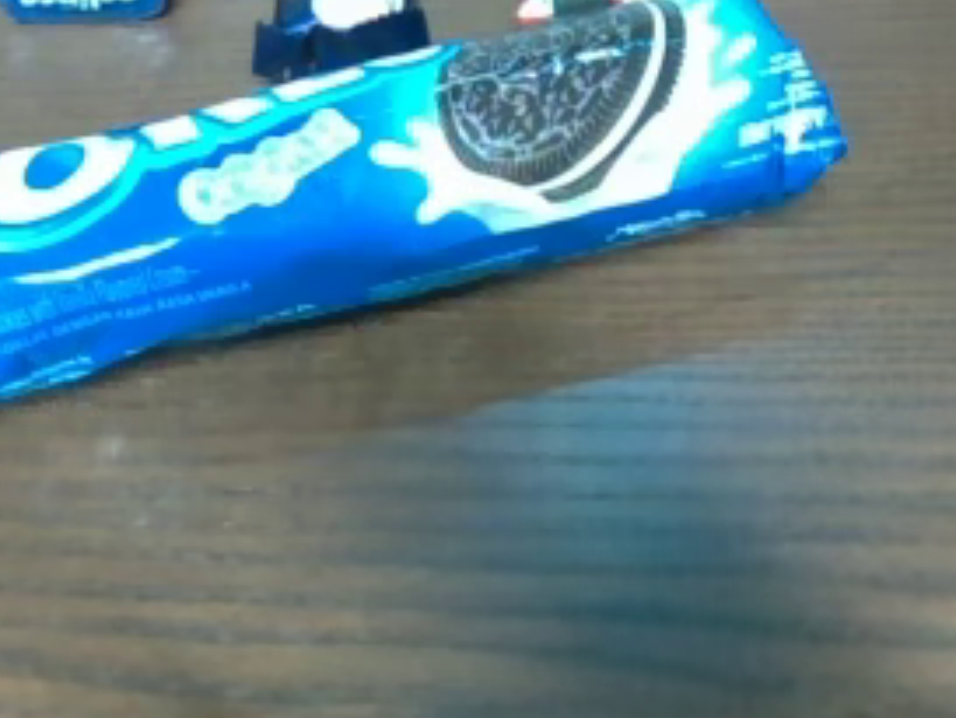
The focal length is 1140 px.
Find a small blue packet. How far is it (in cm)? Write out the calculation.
Pixel: (425, 169)
Opposite edges: (292, 83), (344, 308)
Span in the image = sqrt((344 - 292)^2 + (308 - 83)^2) = 231 px
Actual span ≈ 4.0 cm
Depth = focal length * actual span / span in the image = 1140 * 4.0 / 231 = 19.7 cm
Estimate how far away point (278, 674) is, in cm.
19.1
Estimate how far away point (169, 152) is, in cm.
19.4
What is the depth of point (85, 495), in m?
0.210
